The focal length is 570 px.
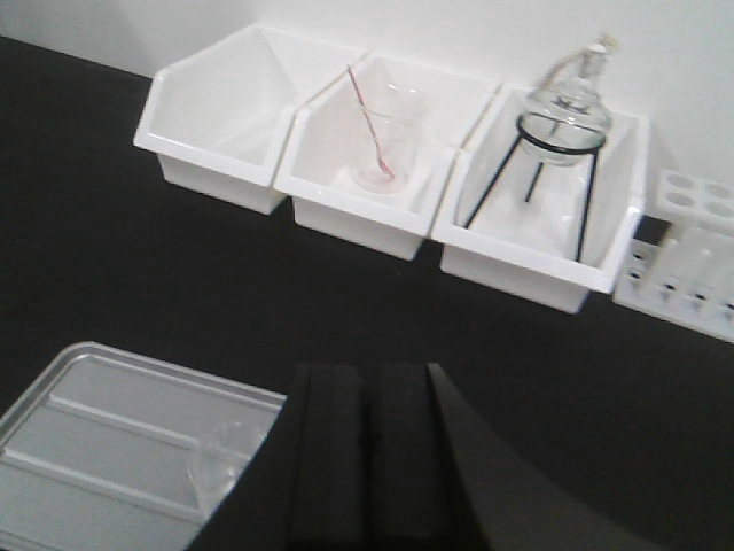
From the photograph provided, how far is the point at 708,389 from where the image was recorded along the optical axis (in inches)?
18.66

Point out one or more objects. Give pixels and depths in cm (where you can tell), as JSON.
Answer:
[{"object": "white test tube rack", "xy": [688, 258], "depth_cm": 52.7}, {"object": "silver tray", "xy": [103, 435], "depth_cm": 38.8}, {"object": "black tripod", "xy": [587, 204], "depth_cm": 54.0}, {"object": "black desk", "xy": [138, 276], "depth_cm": 51.3}, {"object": "beaker", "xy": [224, 458]}, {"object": "pink rod", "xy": [377, 146], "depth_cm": 62.4}]

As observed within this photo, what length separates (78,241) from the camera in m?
0.54

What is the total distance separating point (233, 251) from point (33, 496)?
25.9cm

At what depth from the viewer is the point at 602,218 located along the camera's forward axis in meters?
0.54

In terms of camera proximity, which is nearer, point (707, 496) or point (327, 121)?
point (707, 496)

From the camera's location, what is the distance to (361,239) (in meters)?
0.57

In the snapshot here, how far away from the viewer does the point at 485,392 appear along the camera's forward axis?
17.74 inches

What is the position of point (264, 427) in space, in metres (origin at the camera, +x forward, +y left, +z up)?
(0.403, 0.072, -0.121)

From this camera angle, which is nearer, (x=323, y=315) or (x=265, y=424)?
(x=265, y=424)

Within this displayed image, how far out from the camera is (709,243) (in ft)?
1.68

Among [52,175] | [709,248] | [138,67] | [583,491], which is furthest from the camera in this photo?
[138,67]

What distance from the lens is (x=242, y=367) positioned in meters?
0.45

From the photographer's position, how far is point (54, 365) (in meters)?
0.42

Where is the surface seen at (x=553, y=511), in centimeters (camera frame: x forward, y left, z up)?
(7.1, -2.3, -3.2)

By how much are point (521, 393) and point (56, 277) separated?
40.8 centimetres

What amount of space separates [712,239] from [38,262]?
0.60 meters

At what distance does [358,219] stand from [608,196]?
0.788ft
